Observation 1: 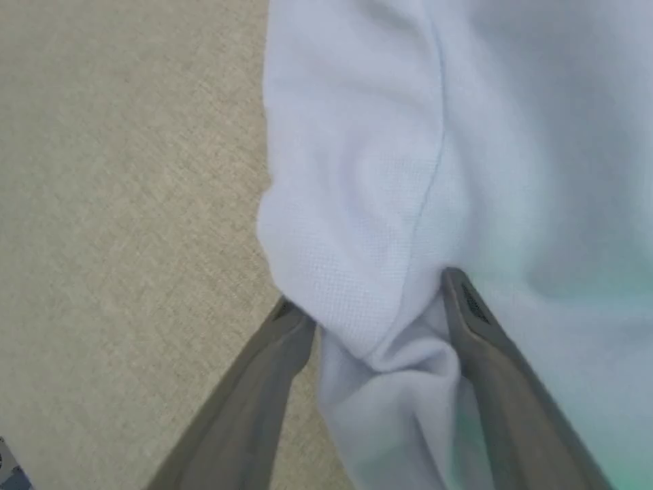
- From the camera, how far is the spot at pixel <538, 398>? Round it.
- 6cm
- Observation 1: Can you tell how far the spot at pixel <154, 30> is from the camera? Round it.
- 14cm
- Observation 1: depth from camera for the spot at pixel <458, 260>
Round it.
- 9cm
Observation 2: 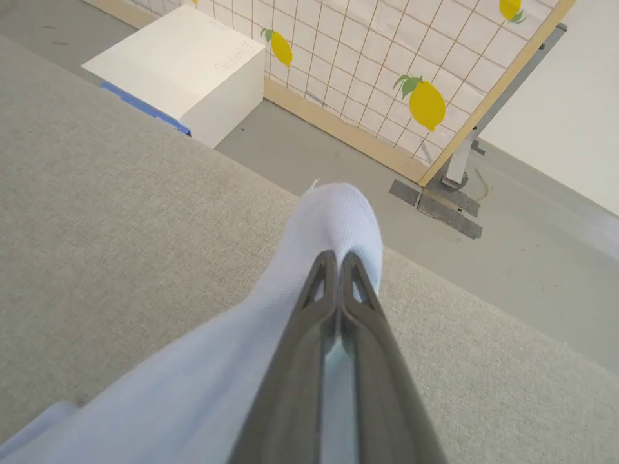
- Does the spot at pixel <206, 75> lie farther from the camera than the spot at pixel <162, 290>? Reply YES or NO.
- YES
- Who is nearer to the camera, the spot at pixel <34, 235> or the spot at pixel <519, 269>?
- the spot at pixel <34, 235>
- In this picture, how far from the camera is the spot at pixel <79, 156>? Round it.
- 25cm
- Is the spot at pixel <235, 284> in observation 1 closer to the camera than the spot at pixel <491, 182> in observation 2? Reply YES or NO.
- YES
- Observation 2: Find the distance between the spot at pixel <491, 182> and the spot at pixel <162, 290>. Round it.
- 90cm
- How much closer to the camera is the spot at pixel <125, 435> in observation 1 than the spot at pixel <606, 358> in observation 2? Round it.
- 54cm
